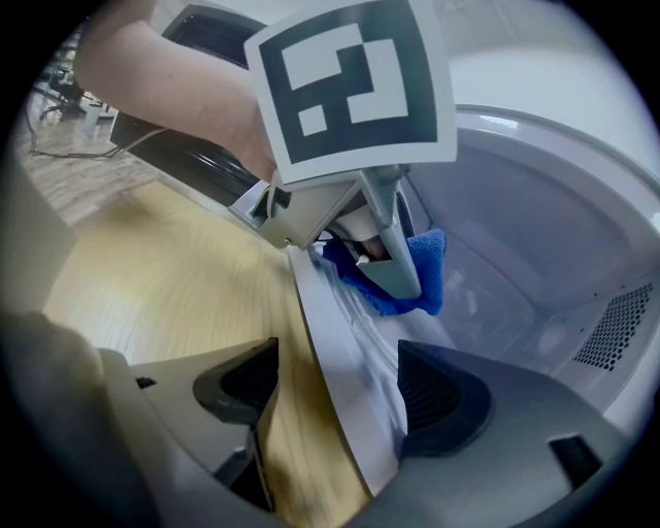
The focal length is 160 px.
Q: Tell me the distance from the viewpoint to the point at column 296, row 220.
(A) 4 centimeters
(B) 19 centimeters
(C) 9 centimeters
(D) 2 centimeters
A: (C) 9 centimeters
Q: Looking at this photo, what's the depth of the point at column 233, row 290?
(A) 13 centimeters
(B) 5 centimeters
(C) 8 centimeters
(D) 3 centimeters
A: (A) 13 centimeters
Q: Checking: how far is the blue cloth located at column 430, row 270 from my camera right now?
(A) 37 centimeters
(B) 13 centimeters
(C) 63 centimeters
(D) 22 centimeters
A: (B) 13 centimeters
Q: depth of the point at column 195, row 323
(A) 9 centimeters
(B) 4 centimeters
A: (A) 9 centimeters
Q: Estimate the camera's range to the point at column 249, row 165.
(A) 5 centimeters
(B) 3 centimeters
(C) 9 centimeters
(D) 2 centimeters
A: (C) 9 centimeters
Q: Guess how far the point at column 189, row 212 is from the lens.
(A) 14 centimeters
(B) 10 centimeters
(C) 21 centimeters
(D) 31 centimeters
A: (A) 14 centimeters
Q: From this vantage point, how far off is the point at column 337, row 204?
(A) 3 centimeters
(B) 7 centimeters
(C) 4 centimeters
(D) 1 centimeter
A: (B) 7 centimeters
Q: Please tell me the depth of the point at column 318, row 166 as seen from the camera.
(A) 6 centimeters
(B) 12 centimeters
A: (A) 6 centimeters
